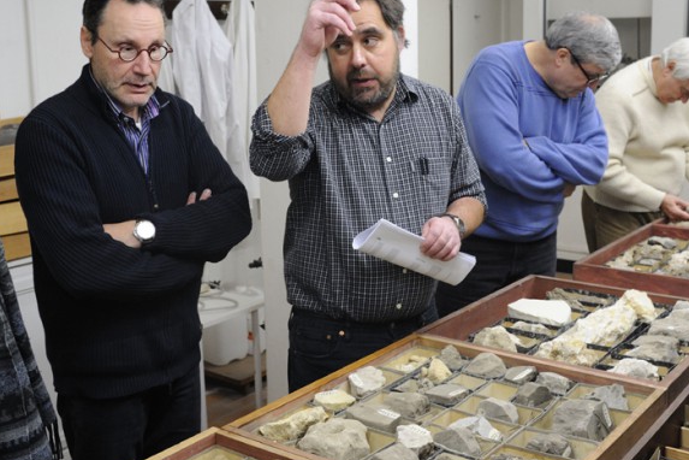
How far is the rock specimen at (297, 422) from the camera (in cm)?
154.3
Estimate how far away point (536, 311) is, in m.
2.189
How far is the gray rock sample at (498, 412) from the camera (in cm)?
160.4
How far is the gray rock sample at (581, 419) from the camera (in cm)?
153.6
